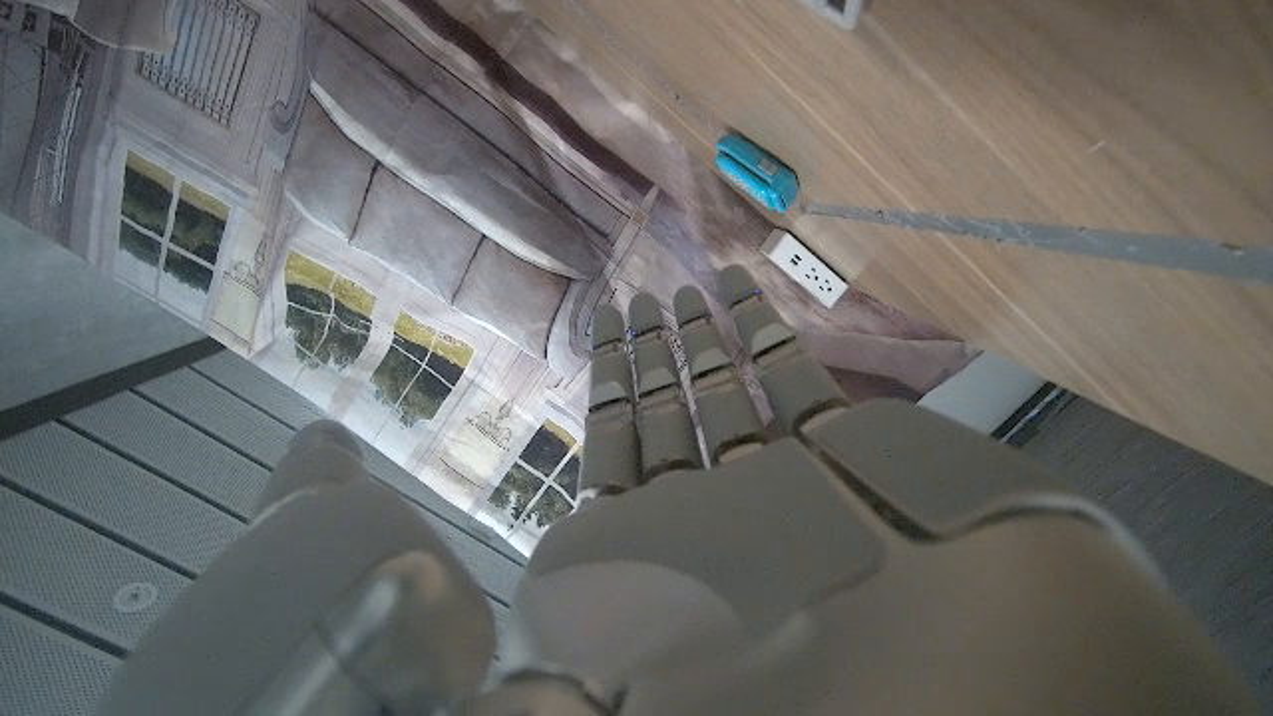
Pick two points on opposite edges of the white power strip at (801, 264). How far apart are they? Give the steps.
Real size: about 14.6 cm
Opposite edges: (770, 237), (838, 297)
Size in pixels = sqrt((838 - 770)^2 + (297 - 237)^2) = 91 px
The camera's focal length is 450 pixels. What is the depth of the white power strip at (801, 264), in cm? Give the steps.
Depth = focal length * real size / size in pixels = 450 * 14.6 / 91 = 72.2 cm
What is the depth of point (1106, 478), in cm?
130.1
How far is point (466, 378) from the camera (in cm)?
93.0
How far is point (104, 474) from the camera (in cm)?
127.6
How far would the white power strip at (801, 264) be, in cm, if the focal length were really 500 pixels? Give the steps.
Depth = focal length * real size / size in pixels = 500 * 14.6 / 91 = 80.2 cm
